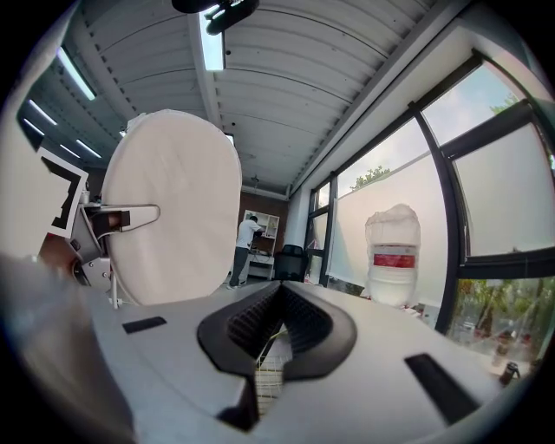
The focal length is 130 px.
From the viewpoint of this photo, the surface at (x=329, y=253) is 2.02 metres away.
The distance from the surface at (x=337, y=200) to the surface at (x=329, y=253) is 0.91 metres.
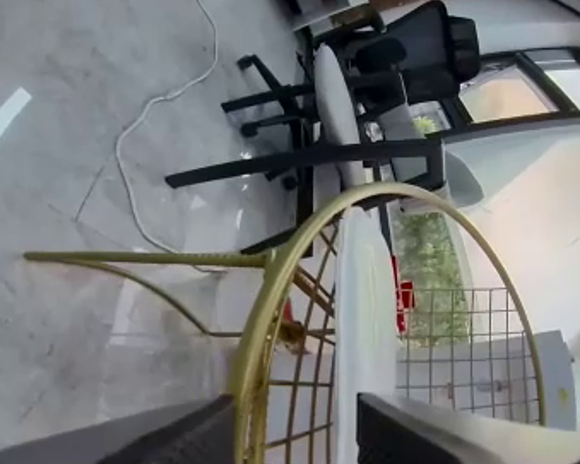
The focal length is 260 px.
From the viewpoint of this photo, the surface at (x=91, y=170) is 0.47 metres away.
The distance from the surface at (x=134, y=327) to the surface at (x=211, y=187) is 0.47 metres.
